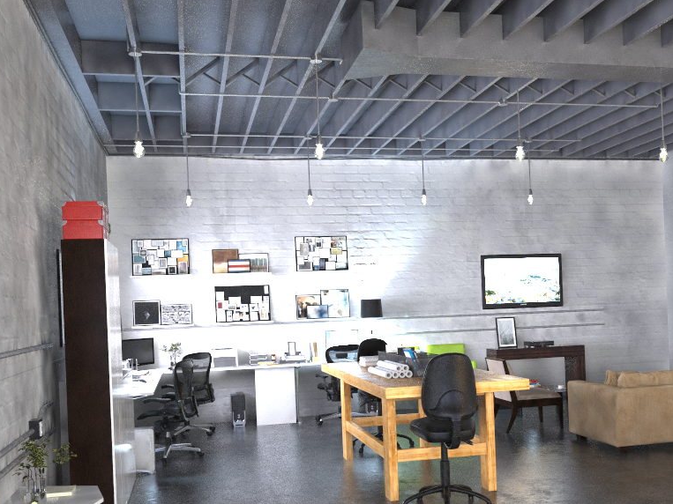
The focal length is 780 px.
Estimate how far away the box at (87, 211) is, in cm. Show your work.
Opposite edges: (62, 210), (108, 210)
Real size ≈ 31.7 cm
Size in pixels = 108 − 62 = 46 px
Distance = focal length × real size ÷ size in pixels = 780 × 31.7 ÷ 46 = 537.5 cm
